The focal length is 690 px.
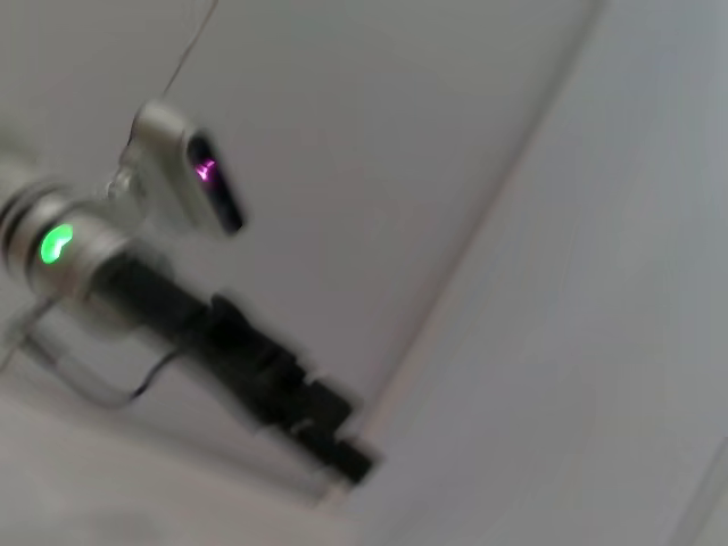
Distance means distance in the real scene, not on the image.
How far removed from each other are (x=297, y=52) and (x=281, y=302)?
25.0cm

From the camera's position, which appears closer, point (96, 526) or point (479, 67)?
point (96, 526)

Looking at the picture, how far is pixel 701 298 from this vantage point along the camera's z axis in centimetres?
53.0

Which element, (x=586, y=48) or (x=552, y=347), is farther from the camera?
(x=586, y=48)

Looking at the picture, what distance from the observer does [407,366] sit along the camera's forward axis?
0.79 meters

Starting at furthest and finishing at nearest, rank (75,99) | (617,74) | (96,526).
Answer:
(617,74) → (75,99) → (96,526)

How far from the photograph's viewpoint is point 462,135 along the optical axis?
75.9cm

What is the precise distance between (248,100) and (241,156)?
0.05 meters

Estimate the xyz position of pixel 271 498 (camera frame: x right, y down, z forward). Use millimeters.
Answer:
(-104, 231, 714)

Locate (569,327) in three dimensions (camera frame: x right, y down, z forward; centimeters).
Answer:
(17.9, 4.7, 62.6)

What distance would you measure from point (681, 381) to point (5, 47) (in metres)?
0.60

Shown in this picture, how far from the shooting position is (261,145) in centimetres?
67.7

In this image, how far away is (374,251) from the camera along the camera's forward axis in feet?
2.45

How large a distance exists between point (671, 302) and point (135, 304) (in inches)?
16.06

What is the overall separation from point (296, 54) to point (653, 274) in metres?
0.39

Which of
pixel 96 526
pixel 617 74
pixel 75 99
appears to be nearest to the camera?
pixel 96 526

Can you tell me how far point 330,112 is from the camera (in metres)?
0.70

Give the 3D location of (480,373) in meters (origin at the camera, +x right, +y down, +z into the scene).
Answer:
(0.109, 0.099, 0.692)

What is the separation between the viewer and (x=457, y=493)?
64.0cm

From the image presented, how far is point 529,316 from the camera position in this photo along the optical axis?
0.68 metres

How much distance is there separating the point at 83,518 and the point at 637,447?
0.41 meters

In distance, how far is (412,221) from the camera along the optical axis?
75.7cm
